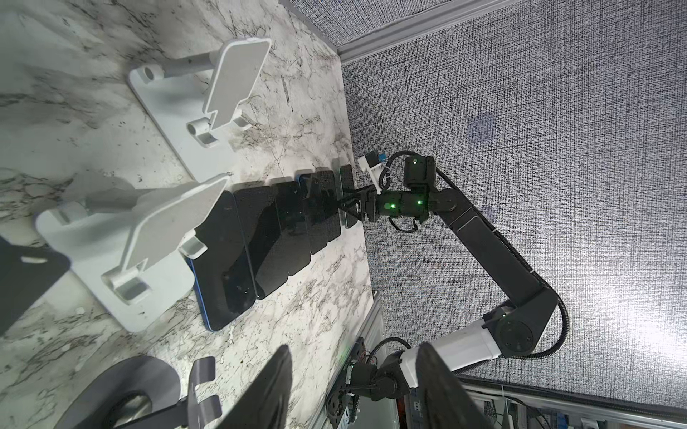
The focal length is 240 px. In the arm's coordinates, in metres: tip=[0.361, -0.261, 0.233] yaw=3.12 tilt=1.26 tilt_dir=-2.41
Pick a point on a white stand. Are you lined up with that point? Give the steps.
White stand: at (173, 90)
Spot straight below the gripper: (74, 326)
Offset right in the image ≈ 0.025 m
Offset up in the image ≈ 0.208 m
Image right, in the arm's axes = (cos(yaw), sin(yaw)) = (cos(3.12), sin(3.12)) = (-1.000, 0.022)
Image up, in the arm's axes = (-sin(yaw), cos(yaw)) = (-0.022, -1.000)
Move = offset right · image right + offset up · image up = 0.025 · (-1.000, 0.022) + 0.208 · (-0.022, -1.000) = (-0.030, -0.207) m
Goal = tip + move = (0.361, -0.261) + (-0.030, -0.207) = (0.331, -0.468) m
Distance to move = √((-0.030)² + (-0.207)²) = 0.209 m
Lined up (within 0.02 m)? 0.209 ≥ 0.02, so no
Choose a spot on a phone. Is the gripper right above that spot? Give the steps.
Phone: at (225, 289)
Spot straight below the gripper: (74, 326)
Offset right in the image ≈ 0.120 m
Offset up in the image ≈ 0.022 m
Image right, in the arm's axes = (cos(yaw), sin(yaw)) = (cos(3.12), sin(3.12)) = (-1.000, 0.022)
Image up, in the arm's axes = (-sin(yaw), cos(yaw)) = (-0.022, -1.000)
Move = offset right · image right + offset up · image up = 0.120 · (-1.000, 0.022) + 0.022 · (-0.022, -1.000) = (-0.120, -0.019) m
Goal = tip + move = (0.361, -0.261) + (-0.120, -0.019) = (0.241, -0.280) m
Distance to move = √((-0.120)² + (-0.019)²) = 0.121 m
Lined up (within 0.02 m)? 0.121 ≥ 0.02, so no
